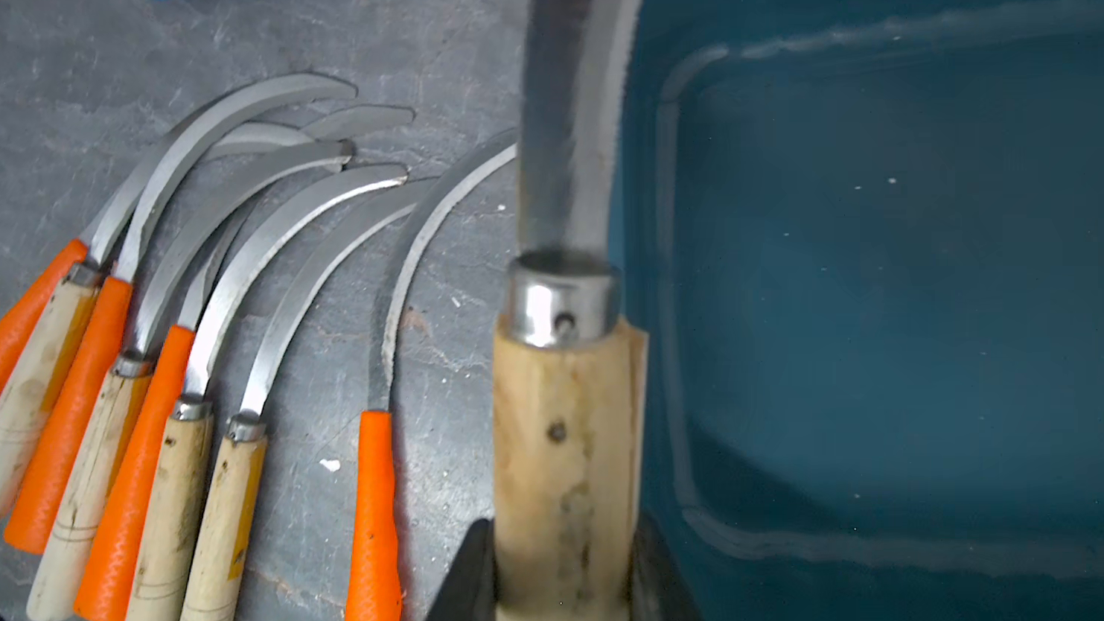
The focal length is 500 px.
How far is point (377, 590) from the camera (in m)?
0.239
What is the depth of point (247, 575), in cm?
26.8
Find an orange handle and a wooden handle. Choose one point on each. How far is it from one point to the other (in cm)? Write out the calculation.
Orange handle: pixel (45, 481), depth ≈ 27.1 cm
Wooden handle: pixel (566, 395), depth ≈ 6.5 cm
Difference in the image plane ≈ 29.6 cm
Depth difference = 27.1 − 6.5 = 20.6 cm
Distance = √(difference in the image plane² + depth difference²) = √(29.6² + 20.6²) = 36.1 cm
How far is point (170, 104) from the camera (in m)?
0.288
